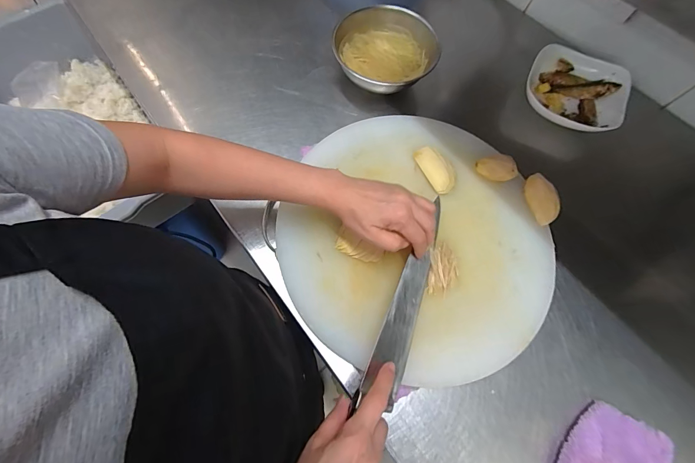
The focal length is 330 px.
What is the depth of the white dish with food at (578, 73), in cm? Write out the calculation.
Endpoints: (528, 74), (626, 109)
Real size: about 17.3 cm
Size in pixels = sqrt((626 - 528)^2 + (109 - 74)^2) = 104 px
Distance from the camera = focal length * real size / size in pixels = 330 * 17.3 / 104 = 54.9 cm
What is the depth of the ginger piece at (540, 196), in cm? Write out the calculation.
Endpoints: (528, 176), (555, 220)
Real size: about 7.1 cm
Size in pixels = sqrt((555 - 528)^2 + (220 - 176)^2) = 52 px
Distance from the camera = focal length * real size / size in pixels = 330 * 7.1 / 52 = 45.1 cm
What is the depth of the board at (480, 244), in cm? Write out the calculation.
Endpoints: (274, 251), (554, 251)
Real size: about 38.4 cm
Size in pixels = 554 - 274 = 280 px
Distance from the camera = focal length * real size / size in pixels = 330 * 38.4 / 280 = 45.3 cm
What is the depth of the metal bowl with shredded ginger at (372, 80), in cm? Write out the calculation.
Endpoints: (332, 50), (440, 50)
Real size: about 18.3 cm
Size in pixels = 440 - 332 = 108 px
Distance from the camera = focal length * real size / size in pixels = 330 * 18.3 / 108 = 55.9 cm
